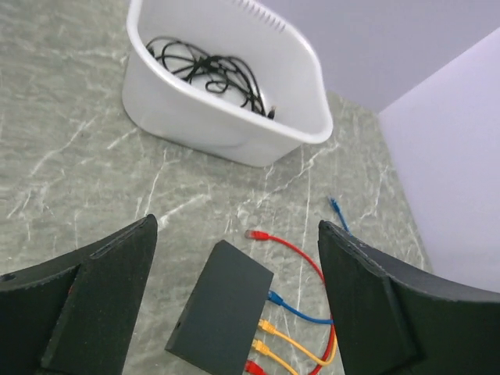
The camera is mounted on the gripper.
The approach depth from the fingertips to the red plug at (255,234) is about 7 inches.
